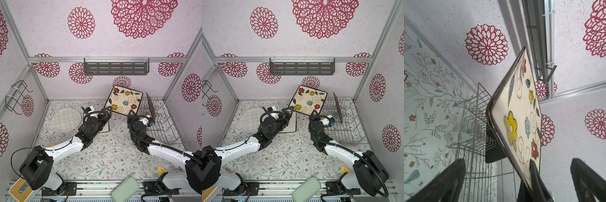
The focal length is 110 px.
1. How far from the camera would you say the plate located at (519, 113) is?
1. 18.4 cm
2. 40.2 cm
1.
